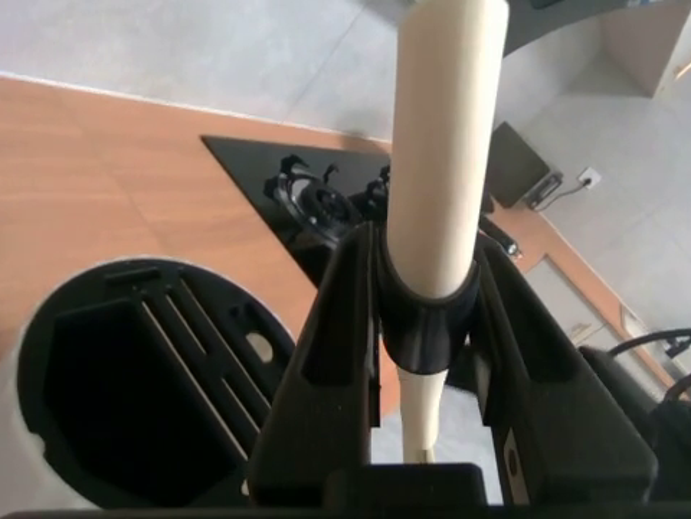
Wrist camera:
Question: Compute the depth difference, point (580, 203) minus point (75, 261). Report lengths in metres. Format: JSON
Answer: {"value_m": 1.22}

Question: Checking: how far is point (225, 146) from point (35, 265)? Report lengths in metres. Format: JSON
Answer: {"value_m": 0.38}

Question: What's the distance between point (569, 71) and point (632, 170)? Report lengths in metres. Format: JSON
Answer: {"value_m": 0.41}

Question: What is the direct line distance between point (75, 261) and point (580, 203)? Report lengths in metres. Format: JSON
Answer: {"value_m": 1.68}

